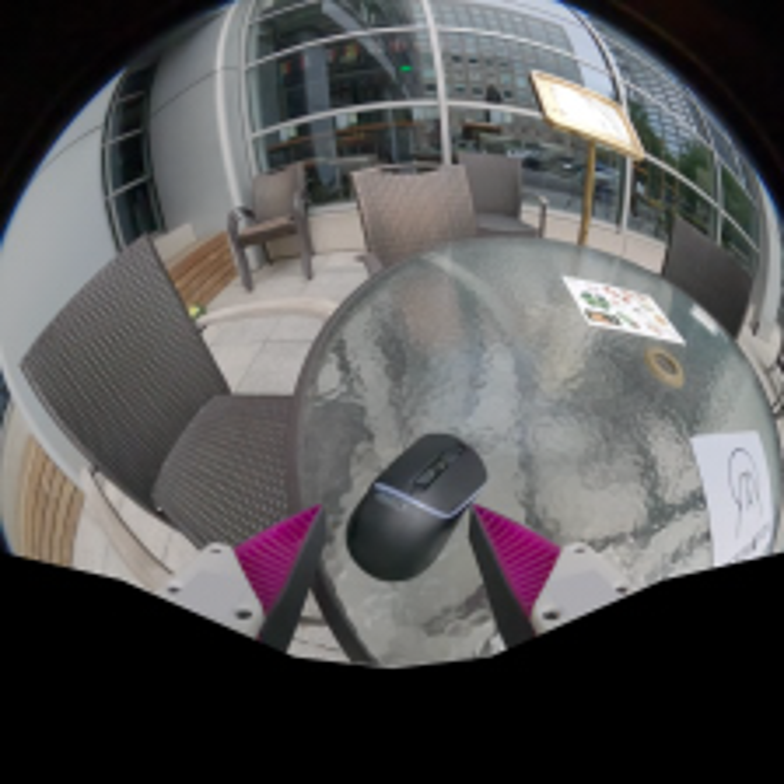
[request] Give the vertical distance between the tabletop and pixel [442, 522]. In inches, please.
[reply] It's 1.1 inches up.
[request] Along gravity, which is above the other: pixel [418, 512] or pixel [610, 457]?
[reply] Pixel [418, 512] is higher.
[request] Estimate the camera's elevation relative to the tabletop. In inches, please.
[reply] The camera is at 8.6 inches.
